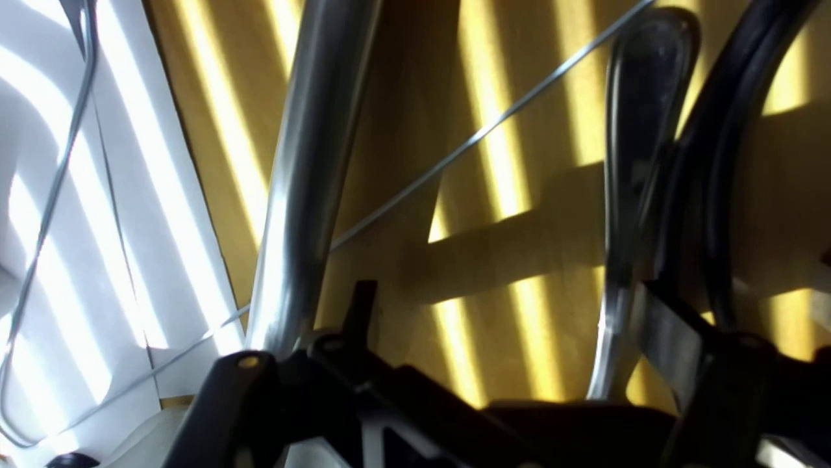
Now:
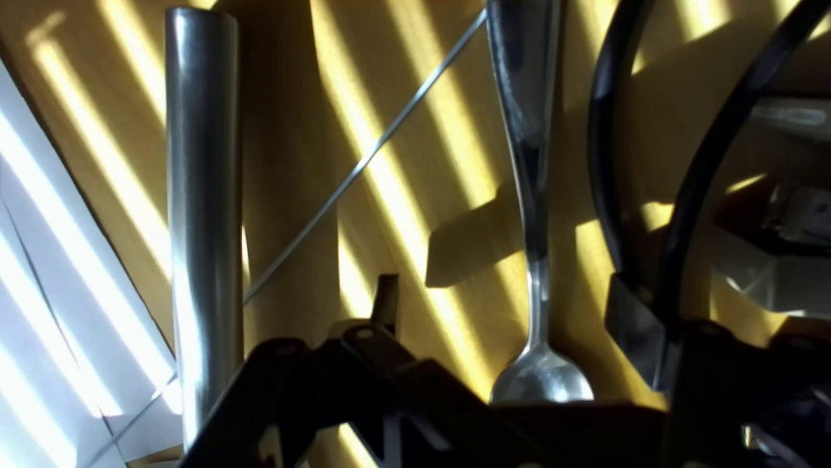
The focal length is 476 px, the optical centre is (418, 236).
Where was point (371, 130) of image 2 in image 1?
[498, 99]
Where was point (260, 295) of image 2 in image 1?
[342, 250]
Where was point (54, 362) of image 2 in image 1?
[109, 281]
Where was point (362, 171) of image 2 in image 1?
[478, 142]
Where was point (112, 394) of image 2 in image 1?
[162, 327]
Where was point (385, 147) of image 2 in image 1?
[509, 120]
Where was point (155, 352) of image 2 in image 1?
[216, 291]
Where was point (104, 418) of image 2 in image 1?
[148, 350]
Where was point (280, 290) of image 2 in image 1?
[362, 251]
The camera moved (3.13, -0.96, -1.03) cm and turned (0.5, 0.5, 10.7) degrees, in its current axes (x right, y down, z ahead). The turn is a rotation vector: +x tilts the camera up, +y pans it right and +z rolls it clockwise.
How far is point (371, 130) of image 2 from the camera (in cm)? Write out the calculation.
Same point in image 1: (498, 99)
Lens distortion: small
Without the rotation = (498, 99) rotated by (-0.5, -0.5, -10.7) degrees = (467, 92)
Shift in x = 467 − 371 = 96 px
Pixels from centre = 467 − 418 = 49 px
Depth = (focal length × move right − pixels from centre × move ahead) ÷ shift = (476 × 3.13 − 49 × (-1.03)) ÷ 96 = (1489.88 − (-50.47)) ÷ 96 = 1540.35 ÷ 96 = 16.0 cm
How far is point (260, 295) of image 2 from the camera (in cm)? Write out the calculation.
Same point in image 1: (342, 250)
Lens distortion: small
Without the rotation = (342, 250) rotated by (-0.5, -0.5, -10.7) degrees = (342, 268)
Shift in x = 342 − 260 = 82 px
Pixels from centre = 342 − 418 = -76 px
Depth = (focal length × move right − pixels from centre × move ahead) ÷ shift = (476 × 3.13 − (-76) × (-1.03)) ÷ 82 = (1489.88 − 78.28) ÷ 82 = 1411.6 ÷ 82 = 17.2 cm
